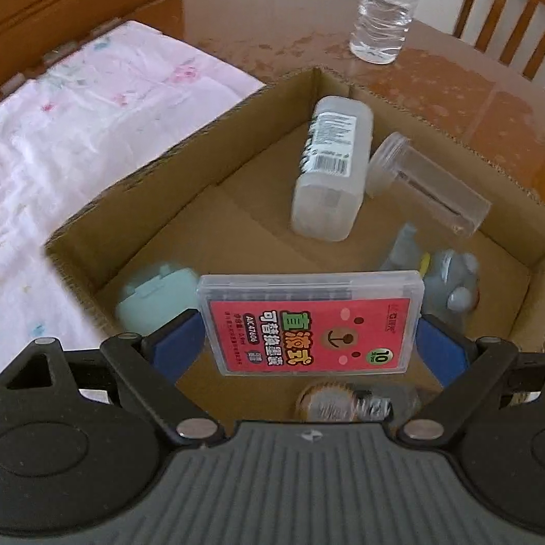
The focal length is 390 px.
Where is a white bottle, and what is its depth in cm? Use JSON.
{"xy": [328, 197], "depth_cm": 22.8}
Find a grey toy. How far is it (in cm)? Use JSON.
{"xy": [448, 274], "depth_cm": 21.9}
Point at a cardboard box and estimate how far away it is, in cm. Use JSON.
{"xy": [211, 206], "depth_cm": 27.2}
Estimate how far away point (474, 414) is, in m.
0.06
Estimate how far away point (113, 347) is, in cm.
8.2
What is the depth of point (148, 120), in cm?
33.1
